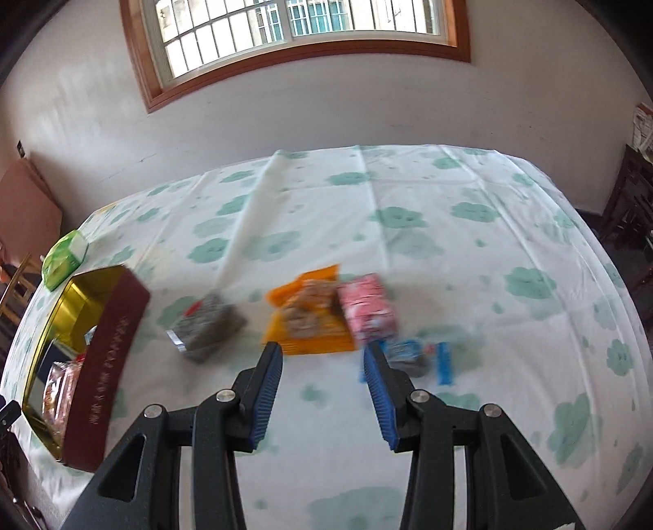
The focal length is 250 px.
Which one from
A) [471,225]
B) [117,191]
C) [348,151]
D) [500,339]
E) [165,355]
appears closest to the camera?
[500,339]

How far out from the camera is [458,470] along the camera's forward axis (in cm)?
11.0

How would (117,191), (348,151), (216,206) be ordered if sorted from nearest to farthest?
(216,206), (348,151), (117,191)

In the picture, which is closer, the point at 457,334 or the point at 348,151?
the point at 457,334

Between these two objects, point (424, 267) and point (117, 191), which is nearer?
point (424, 267)

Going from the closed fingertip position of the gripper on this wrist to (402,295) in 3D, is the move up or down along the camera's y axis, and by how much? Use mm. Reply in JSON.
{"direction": "up", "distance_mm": 25}

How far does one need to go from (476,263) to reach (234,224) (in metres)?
0.293

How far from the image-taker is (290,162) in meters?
0.423

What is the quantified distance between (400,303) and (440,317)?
36mm

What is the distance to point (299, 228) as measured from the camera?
286 millimetres

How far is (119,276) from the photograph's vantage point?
209mm

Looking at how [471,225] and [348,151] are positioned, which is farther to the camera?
[348,151]

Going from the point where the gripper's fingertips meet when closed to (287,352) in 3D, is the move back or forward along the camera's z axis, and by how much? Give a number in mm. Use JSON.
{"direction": "forward", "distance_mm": 43}

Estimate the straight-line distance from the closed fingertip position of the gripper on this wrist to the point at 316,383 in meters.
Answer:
0.053

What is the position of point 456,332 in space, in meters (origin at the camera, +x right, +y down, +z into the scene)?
(0.106, 0.040, 0.175)

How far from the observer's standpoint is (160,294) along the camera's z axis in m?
0.251

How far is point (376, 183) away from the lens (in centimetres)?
33.0

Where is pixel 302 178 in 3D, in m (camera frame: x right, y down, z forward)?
(-0.031, -0.163, 0.370)

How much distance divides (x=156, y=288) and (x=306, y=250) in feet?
0.626

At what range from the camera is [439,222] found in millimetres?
261

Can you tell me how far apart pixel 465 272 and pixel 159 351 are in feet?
0.999

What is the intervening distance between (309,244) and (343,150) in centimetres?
27.9

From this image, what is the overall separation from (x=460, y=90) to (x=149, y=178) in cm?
168.8

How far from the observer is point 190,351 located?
0.565 ft

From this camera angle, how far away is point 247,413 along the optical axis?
0.226 feet

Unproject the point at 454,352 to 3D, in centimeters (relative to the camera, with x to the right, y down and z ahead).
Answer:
(10.0, 5.3, 16.5)

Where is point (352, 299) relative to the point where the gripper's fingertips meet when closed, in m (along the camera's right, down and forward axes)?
(0.021, -0.024, 0.053)
